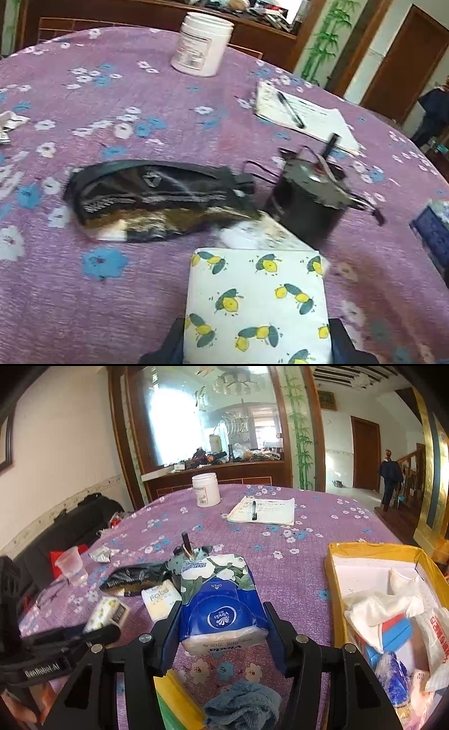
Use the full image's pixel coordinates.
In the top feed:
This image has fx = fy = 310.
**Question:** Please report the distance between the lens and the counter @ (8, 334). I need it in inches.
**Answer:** It's about 4.4 inches away.

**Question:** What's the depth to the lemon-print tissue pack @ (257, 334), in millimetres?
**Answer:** 91 millimetres.

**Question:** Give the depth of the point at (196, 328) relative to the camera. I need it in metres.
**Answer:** Roughly 0.094 metres.

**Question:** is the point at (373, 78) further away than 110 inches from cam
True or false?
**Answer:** True

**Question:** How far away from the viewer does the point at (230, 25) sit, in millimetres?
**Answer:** Estimated at 499 millimetres.

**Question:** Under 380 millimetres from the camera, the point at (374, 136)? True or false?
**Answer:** False

